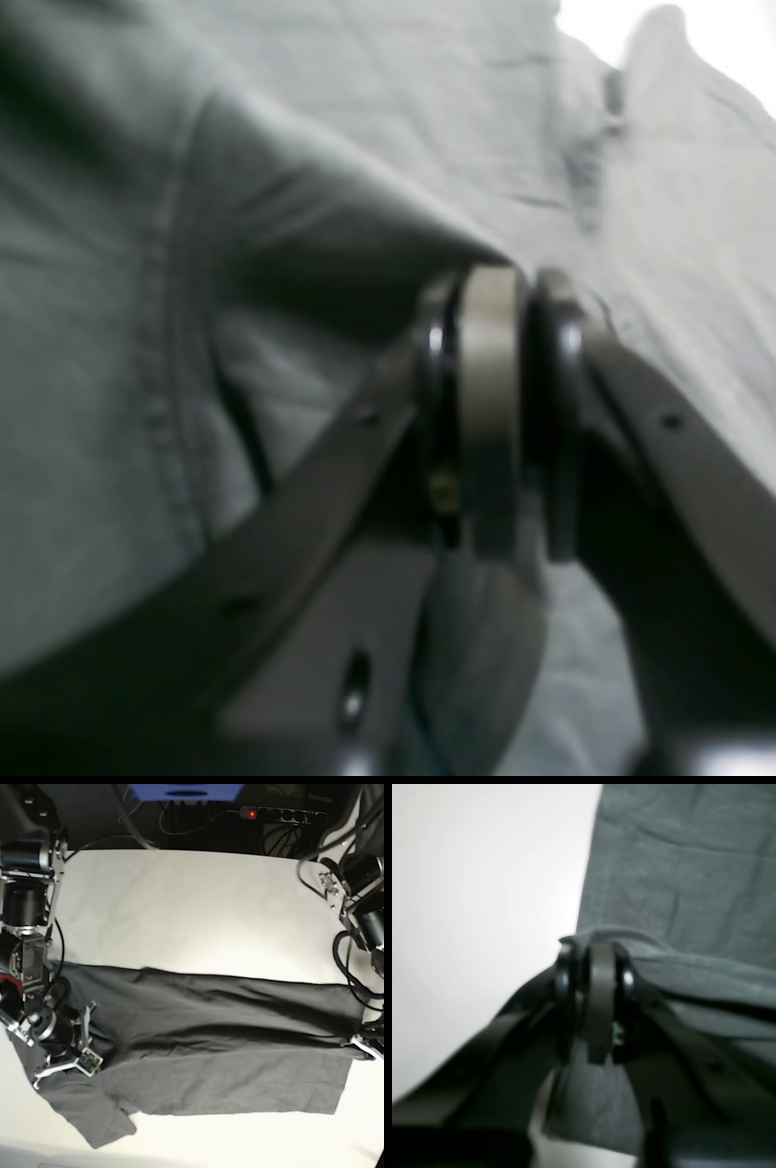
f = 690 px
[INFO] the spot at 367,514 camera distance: 7.3 cm.
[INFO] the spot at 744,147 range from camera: 29.2 cm.
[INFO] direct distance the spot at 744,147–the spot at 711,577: 30.0 cm.
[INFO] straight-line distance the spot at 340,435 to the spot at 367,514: 1.4 cm.
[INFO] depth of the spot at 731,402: 25.7 cm.
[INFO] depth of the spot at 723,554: 5.8 cm.
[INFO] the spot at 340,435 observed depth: 8.5 cm.
